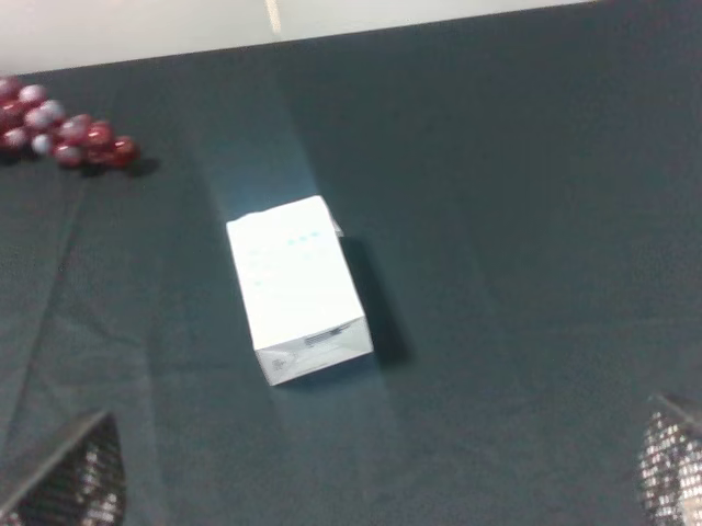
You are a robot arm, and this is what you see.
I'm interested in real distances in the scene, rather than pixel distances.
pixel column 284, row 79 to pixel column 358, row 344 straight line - 29.4 cm
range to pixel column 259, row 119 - 54.7 cm
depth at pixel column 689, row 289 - 39.0 cm
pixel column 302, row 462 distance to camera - 35.1 cm
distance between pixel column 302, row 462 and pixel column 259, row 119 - 30.3 cm
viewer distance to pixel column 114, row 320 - 42.9 cm
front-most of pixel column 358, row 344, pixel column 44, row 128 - Pixel column 358, row 344
